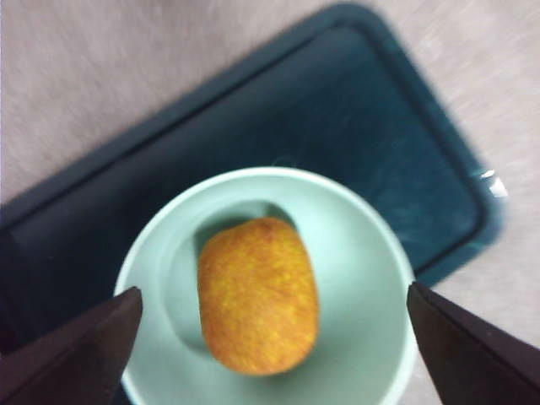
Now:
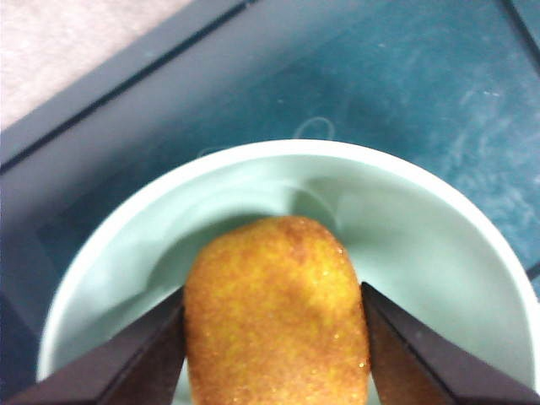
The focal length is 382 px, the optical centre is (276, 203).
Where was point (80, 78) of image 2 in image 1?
[128, 131]
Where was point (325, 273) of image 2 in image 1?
[285, 248]
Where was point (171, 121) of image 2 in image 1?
[188, 158]
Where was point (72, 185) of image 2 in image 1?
[119, 201]
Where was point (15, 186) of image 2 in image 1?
[79, 202]
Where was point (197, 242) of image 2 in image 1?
[205, 234]
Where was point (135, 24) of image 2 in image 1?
[165, 96]
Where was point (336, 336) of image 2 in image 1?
[293, 286]
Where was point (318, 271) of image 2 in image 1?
[281, 246]
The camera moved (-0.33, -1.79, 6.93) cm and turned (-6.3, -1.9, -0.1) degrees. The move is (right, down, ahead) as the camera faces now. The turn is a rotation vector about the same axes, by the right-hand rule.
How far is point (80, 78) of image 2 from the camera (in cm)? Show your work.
Match in image 1: (128, 131)
Lens distortion: small
With the camera's turn undone = (128, 131) rotated by (6.3, 1.9, 0.1) degrees = (139, 87)
Parallax in x = 139 - 80 = 59 px
Pixels from centre = 139 - 276 = -137 px
Depth = (focal length × move right - pixels from centre × move ahead) / parallax = (382 × (-0.33) - (-137) × 6.93) / 59 = (-126.06 - (-949.41)) / 59 = 823.35 / 59 = 14.0 cm
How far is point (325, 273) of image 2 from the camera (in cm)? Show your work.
Match in image 1: (285, 248)
Lens distortion: small
With the camera's turn undone = (285, 248) rotated by (6.3, 1.9, 0.1) degrees = (298, 206)
Parallax in y = 206 - 273 = -67 px
Pixels from centre = 206 - 203 = 3 px
Depth = (focal length × move down - pixels from centre × move ahead) / parallax = (382 × (-1.79) - 3 × 6.93) / (-67) = (-683.78 - 20.79) / (-67) = -704.57 / (-67) = 10.5 cm
